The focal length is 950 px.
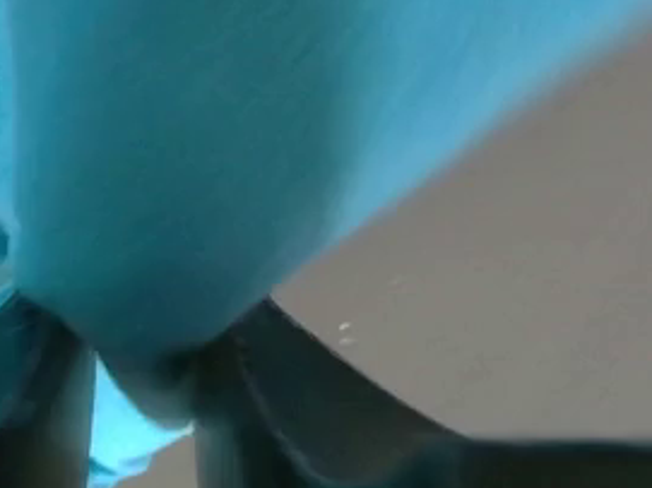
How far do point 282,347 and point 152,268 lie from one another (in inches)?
1.42

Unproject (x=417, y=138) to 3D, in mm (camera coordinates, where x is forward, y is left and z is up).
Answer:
(161, -15, 18)

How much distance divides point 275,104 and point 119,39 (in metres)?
0.025

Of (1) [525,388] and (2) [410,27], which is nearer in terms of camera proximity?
(2) [410,27]

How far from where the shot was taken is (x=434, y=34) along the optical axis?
138mm

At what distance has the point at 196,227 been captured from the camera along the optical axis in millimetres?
129

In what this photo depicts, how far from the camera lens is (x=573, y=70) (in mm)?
172

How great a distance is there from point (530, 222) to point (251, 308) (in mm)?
104

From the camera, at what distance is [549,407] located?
0.860 ft

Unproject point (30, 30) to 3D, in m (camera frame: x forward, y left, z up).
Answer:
(0.108, 0.035, 0.026)

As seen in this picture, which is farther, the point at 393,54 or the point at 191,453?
the point at 191,453

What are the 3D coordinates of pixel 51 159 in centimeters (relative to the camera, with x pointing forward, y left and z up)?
(11.8, 3.5, 1.1)

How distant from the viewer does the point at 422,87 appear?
0.486 ft

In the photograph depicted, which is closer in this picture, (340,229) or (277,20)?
(277,20)

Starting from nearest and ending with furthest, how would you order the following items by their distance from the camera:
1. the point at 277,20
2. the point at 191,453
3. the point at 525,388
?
the point at 277,20, the point at 191,453, the point at 525,388

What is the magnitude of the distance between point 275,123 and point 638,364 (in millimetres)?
163

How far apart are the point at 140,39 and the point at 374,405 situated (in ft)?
0.178

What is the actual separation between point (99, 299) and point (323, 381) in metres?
0.043

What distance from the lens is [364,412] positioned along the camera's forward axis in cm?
8.4

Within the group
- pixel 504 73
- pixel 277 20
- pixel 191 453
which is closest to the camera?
pixel 277 20

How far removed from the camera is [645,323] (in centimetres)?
24.7

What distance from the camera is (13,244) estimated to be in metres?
0.127

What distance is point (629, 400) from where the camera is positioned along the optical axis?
0.902 ft
